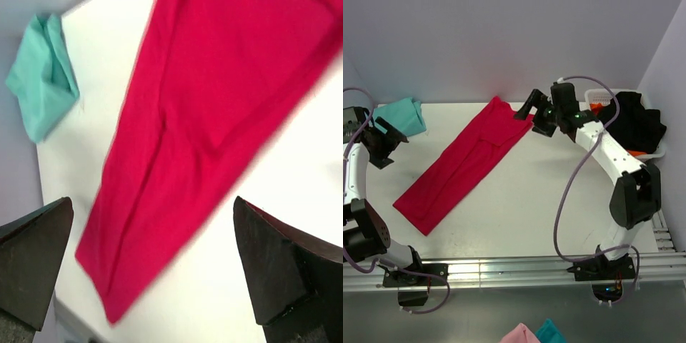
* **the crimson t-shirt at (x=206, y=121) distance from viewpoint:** 335 mm.
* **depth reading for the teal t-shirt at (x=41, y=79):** 535 mm.
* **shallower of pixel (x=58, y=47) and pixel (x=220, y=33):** Pixel (x=220, y=33).
